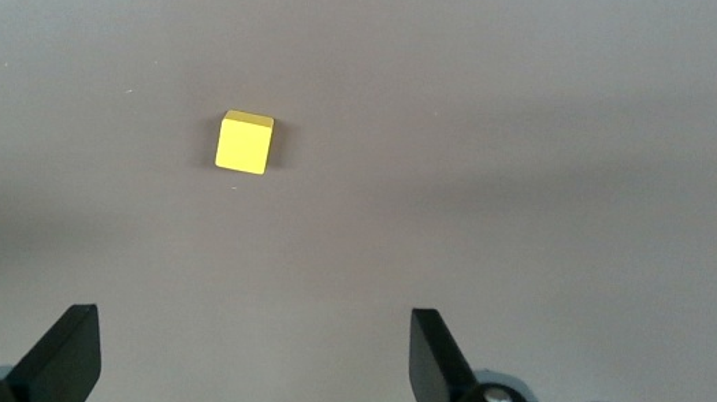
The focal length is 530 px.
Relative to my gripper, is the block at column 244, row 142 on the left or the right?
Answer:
left
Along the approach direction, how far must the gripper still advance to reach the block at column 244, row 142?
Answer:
about 14 inches
